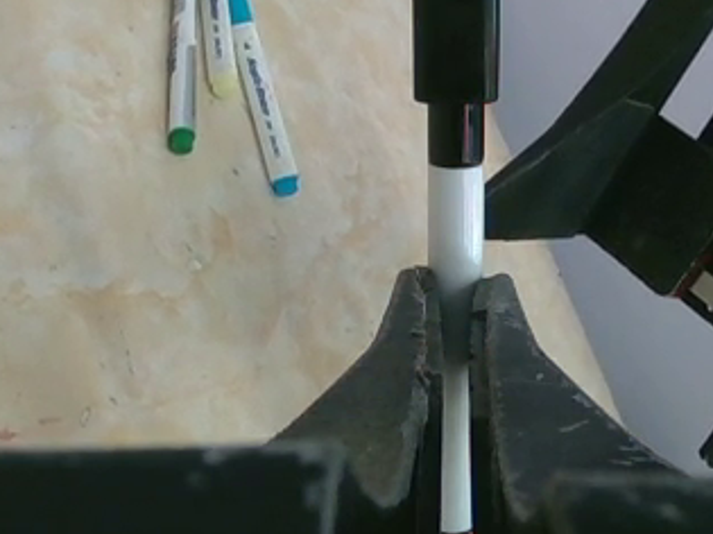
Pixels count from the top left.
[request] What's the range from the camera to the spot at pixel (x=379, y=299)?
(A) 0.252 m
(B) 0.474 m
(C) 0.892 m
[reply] B
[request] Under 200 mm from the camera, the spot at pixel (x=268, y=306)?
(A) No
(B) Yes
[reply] A
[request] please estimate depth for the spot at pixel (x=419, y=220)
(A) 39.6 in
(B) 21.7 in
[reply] B
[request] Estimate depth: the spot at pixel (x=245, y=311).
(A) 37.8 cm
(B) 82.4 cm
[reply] A
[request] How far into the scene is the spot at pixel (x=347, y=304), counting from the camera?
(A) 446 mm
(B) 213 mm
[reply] A
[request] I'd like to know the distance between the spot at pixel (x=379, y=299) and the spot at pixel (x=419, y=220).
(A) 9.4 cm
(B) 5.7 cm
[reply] A
